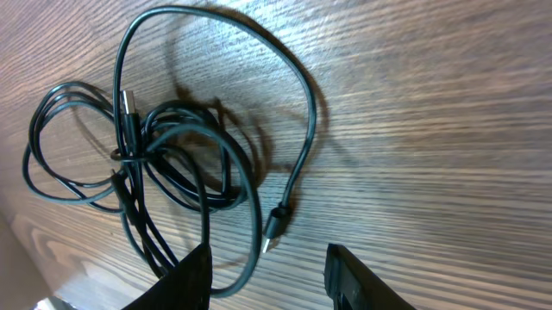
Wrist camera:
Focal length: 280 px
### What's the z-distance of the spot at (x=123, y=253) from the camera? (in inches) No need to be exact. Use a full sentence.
Looking through the camera, the spot at (x=123, y=253) is about 13 inches away.

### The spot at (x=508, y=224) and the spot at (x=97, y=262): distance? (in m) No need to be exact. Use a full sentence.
A straight line from the spot at (x=508, y=224) to the spot at (x=97, y=262) would be 0.45 meters long.

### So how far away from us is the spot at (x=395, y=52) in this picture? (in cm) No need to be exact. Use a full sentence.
Looking through the camera, the spot at (x=395, y=52) is about 10 centimeters away.

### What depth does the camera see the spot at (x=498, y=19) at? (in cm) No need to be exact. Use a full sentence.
Along the camera's viewing axis, the spot at (x=498, y=19) is 8 centimeters out.

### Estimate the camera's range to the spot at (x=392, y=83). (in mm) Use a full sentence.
The distance from the camera to the spot at (x=392, y=83) is 105 millimeters.

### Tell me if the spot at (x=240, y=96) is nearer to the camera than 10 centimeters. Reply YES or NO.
NO

